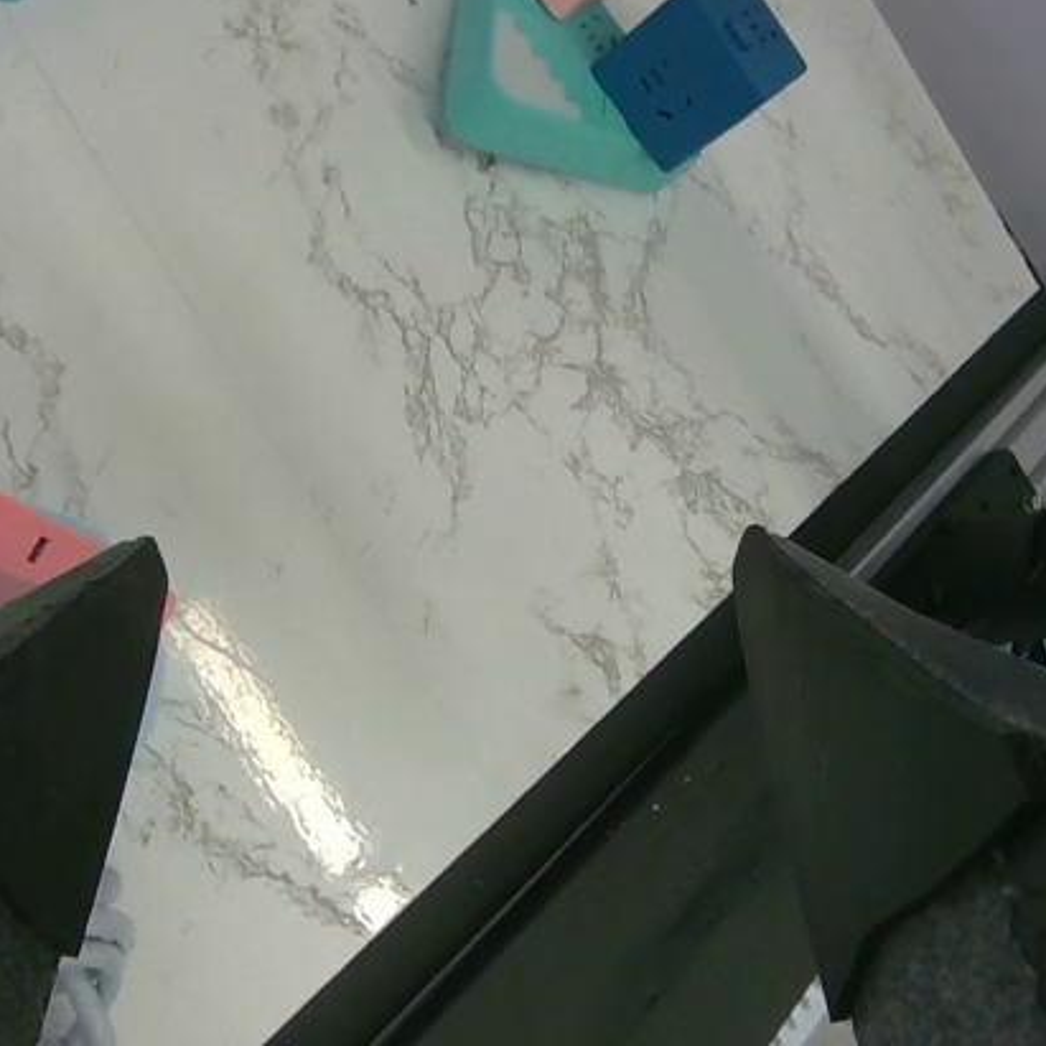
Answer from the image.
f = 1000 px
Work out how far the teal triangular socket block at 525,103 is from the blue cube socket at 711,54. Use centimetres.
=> ~7.9cm
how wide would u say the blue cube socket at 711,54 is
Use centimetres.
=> I'd estimate 7.7cm.
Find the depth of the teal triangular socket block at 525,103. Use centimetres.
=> That's 41.4cm.
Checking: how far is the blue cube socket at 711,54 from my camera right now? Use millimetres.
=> Estimated at 410mm.
